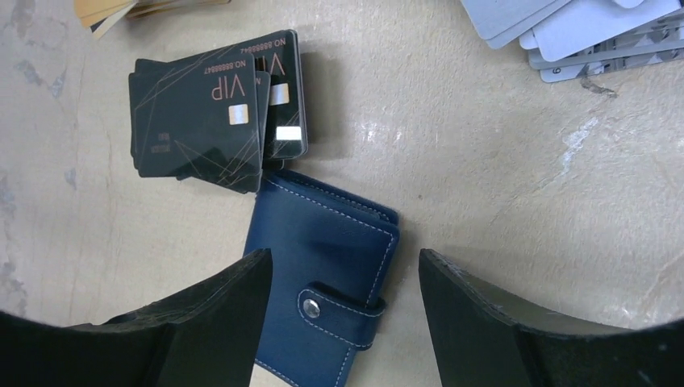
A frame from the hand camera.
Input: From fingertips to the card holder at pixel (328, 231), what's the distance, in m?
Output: 0.018
